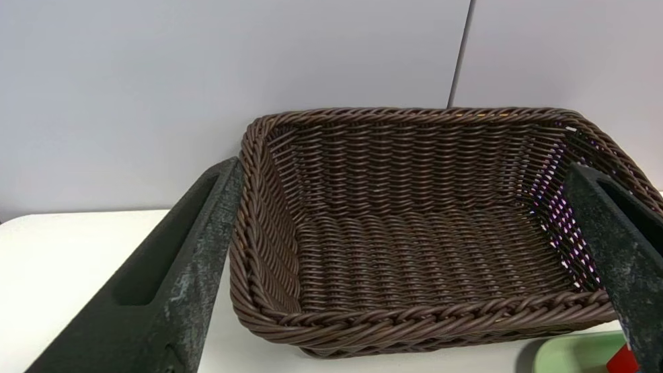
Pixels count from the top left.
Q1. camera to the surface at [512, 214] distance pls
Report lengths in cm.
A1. 40.0 centimeters

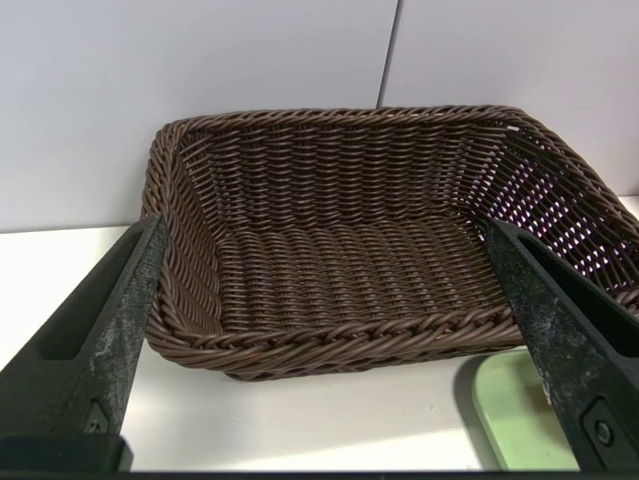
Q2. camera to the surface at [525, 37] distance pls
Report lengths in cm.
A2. 32.3 centimeters

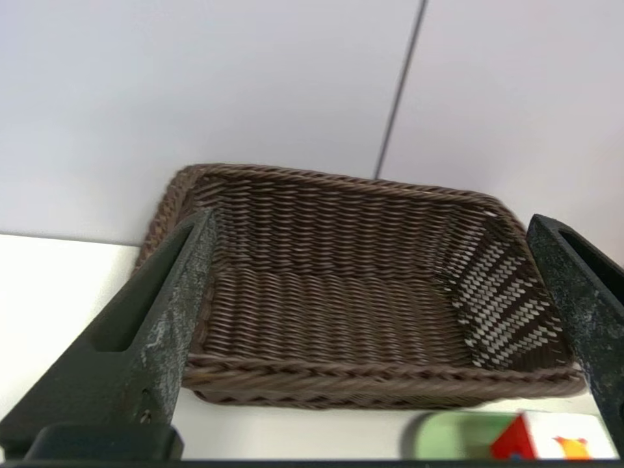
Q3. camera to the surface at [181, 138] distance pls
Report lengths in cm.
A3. 35.3 centimeters

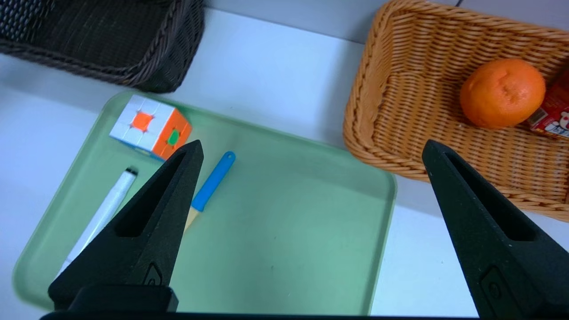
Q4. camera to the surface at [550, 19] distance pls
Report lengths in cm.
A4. 29.1 centimeters

